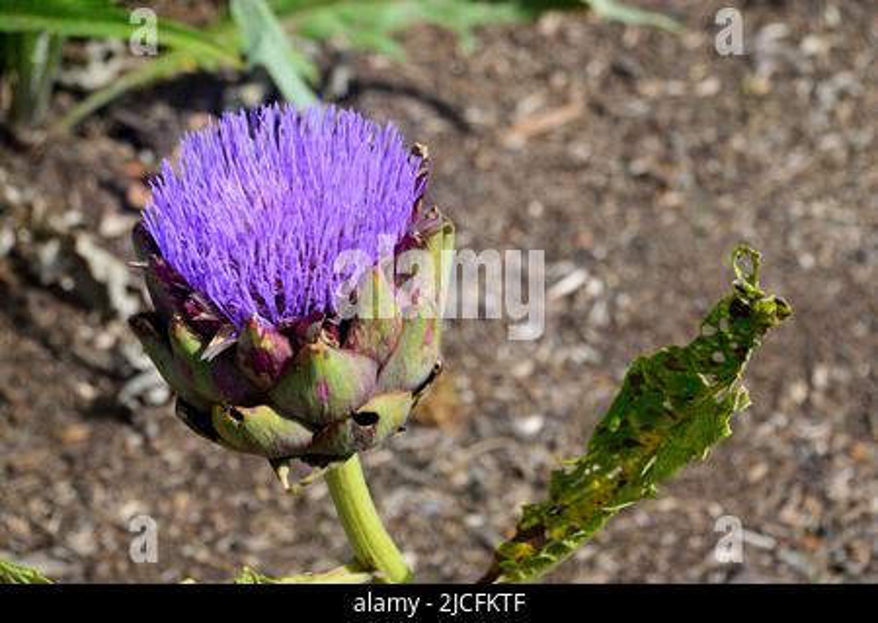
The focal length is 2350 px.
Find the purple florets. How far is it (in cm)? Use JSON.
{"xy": [281, 207], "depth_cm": 69.3}
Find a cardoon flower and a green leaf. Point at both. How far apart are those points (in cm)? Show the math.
Cardoon flower: at (295, 282), depth ≈ 68.3 cm
Green leaf: at (648, 426), depth ≈ 74.5 cm
Gap across the image ≈ 11.7 cm
Depth gap = 74.5 − 68.3 = 6.2 cm
Straight-line distance = √(gap across the image² + depth gap²) = √(11.7² + 6.2²) = 13.2 cm
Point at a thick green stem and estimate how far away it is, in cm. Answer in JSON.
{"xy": [363, 522], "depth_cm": 74.7}
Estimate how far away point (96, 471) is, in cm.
94.1
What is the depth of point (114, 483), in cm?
93.8
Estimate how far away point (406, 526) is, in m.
0.93
